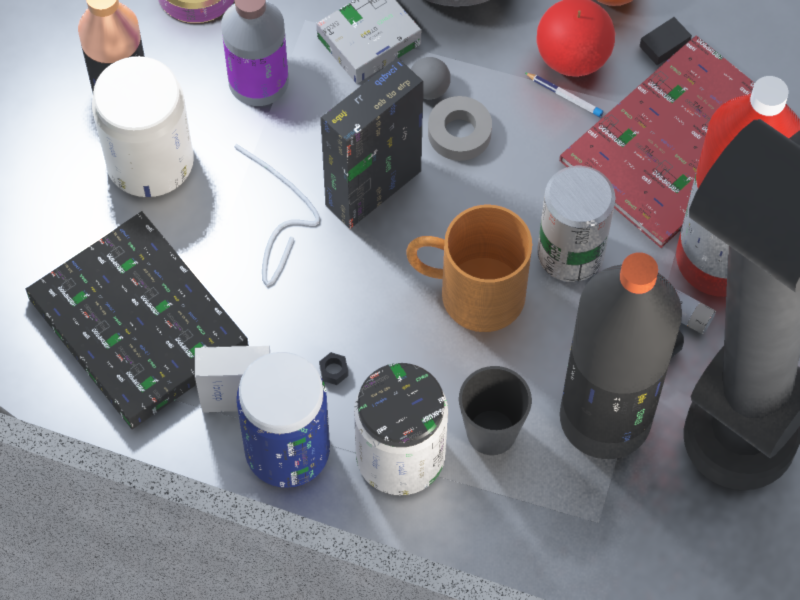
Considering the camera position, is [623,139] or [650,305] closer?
[650,305]

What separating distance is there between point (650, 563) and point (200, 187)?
1.910 feet

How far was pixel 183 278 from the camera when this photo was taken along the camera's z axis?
2.085m

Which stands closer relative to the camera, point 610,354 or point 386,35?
point 610,354

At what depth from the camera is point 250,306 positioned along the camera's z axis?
210.0 cm

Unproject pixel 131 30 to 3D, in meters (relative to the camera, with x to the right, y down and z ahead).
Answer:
(-0.259, -0.259, 2.082)

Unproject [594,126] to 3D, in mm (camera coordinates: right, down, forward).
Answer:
(196, -175, 2175)

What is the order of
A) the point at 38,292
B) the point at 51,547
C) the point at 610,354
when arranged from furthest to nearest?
the point at 38,292
the point at 610,354
the point at 51,547

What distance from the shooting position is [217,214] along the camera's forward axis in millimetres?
2144

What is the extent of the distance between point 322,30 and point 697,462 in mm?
588

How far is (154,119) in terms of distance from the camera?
2.038m

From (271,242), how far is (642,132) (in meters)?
0.389

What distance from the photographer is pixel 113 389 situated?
203.4 centimetres

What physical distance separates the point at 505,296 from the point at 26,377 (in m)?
0.464

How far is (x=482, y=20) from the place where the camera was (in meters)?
2.245

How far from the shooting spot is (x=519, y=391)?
6.544ft

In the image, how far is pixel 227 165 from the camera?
216.9 cm
